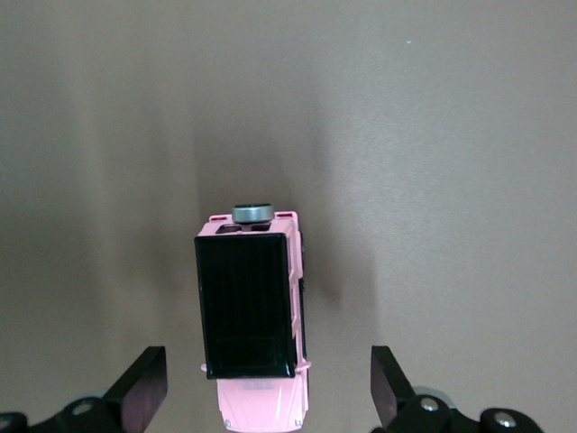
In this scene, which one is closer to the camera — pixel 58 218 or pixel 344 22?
pixel 344 22

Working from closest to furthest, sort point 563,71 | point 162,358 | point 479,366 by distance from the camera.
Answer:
point 162,358
point 563,71
point 479,366

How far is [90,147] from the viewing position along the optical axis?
0.682 feet

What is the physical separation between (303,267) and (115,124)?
13.9cm

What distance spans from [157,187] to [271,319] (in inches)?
4.24

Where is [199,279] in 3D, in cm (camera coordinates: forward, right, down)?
(16.3, -4.3, 2.7)

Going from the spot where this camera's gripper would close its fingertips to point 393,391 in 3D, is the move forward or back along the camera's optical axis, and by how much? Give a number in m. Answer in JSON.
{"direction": "back", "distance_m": 0.049}

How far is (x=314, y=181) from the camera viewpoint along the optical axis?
7.96 inches

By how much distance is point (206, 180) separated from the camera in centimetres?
20.6

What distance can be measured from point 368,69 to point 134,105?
5.34 inches

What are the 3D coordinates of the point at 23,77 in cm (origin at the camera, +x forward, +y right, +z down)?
(20.5, -15.8, -8.5)

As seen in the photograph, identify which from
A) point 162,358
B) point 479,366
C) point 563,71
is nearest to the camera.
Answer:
point 162,358

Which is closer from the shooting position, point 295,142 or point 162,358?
point 162,358

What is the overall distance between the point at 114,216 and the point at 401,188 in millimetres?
172

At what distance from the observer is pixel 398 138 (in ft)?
0.644

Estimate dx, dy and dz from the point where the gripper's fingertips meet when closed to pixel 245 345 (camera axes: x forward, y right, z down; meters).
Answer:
(0.000, -0.011, -0.004)

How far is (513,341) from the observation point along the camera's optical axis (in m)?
0.206

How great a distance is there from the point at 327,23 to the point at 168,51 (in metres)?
0.092

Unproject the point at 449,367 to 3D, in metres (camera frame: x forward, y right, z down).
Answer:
(0.210, 0.096, 0.089)

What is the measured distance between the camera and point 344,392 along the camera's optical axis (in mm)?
217

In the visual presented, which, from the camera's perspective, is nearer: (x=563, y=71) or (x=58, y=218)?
(x=563, y=71)

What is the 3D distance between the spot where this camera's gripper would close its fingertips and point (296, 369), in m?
0.018

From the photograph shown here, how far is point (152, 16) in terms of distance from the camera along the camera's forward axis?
0.196m

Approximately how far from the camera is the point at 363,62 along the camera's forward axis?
192mm

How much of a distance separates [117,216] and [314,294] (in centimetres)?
12.9

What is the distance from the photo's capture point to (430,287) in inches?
8.08

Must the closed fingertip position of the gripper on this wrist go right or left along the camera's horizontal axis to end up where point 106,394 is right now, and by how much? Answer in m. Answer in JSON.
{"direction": "left", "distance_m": 0.051}
